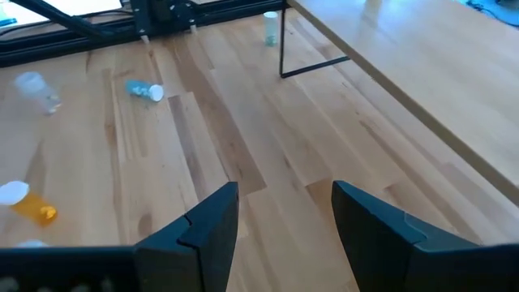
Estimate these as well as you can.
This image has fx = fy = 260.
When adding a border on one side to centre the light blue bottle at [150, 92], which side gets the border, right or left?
left
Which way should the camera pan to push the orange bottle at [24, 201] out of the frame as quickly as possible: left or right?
right
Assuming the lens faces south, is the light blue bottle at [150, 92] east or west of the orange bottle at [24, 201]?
west
